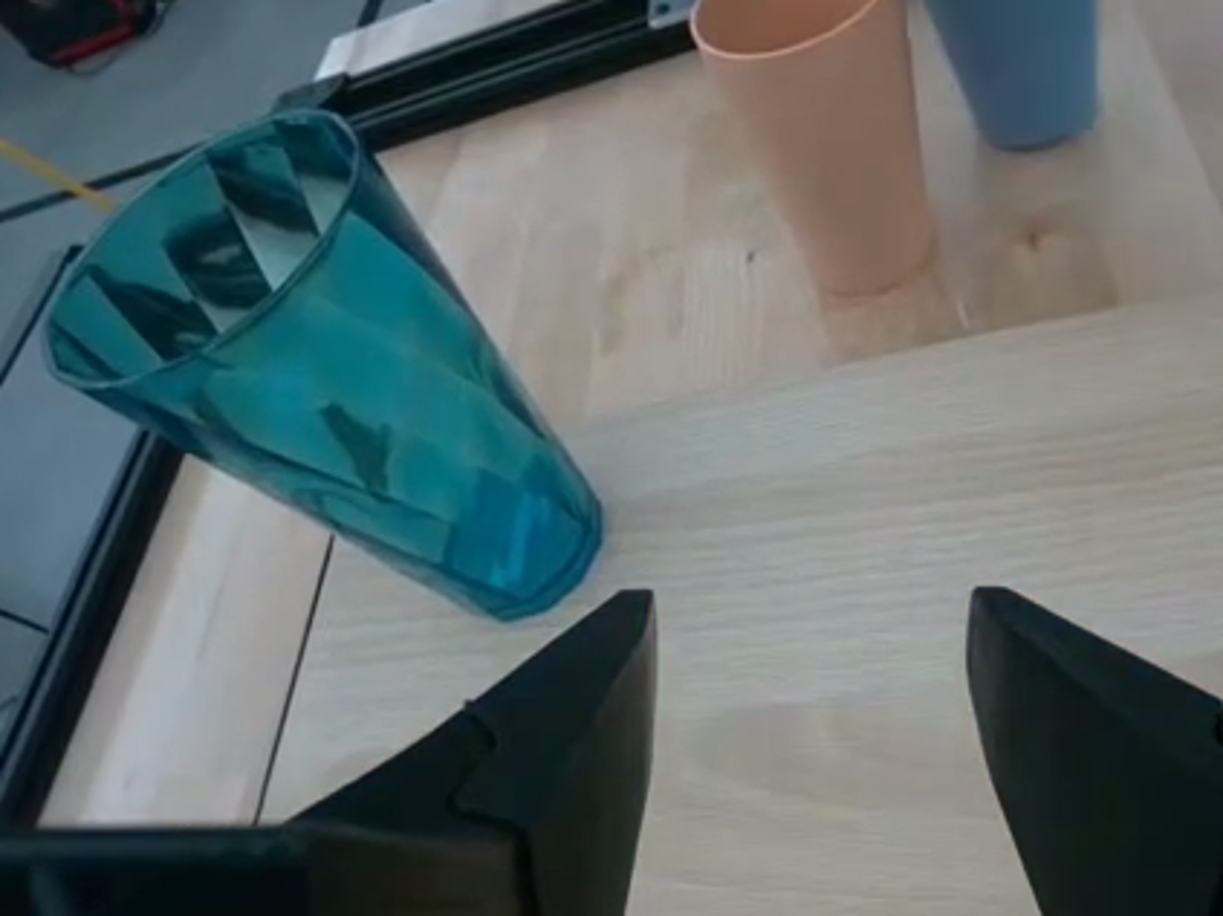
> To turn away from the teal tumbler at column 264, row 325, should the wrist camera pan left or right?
right
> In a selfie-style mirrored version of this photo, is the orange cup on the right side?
no
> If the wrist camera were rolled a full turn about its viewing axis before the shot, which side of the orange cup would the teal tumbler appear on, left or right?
left
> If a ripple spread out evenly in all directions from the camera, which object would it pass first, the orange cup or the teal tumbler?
the teal tumbler
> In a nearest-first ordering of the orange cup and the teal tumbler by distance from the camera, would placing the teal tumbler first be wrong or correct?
correct
